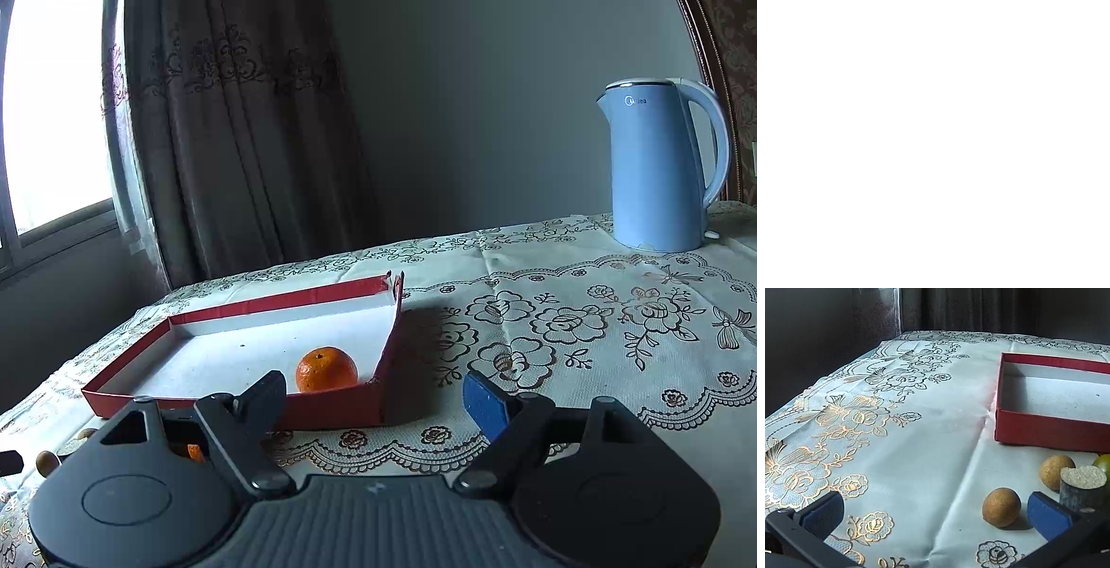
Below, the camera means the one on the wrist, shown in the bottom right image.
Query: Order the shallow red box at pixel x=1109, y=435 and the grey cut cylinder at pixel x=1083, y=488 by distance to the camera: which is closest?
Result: grey cut cylinder
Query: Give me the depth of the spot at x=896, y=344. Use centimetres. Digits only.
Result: 59.1
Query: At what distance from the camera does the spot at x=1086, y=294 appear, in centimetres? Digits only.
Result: 105.7
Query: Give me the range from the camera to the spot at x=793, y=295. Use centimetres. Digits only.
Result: 64.5
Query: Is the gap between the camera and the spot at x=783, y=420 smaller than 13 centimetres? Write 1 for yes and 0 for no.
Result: 0
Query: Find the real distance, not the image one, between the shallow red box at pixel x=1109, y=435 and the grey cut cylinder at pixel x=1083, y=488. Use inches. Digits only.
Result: 3.7
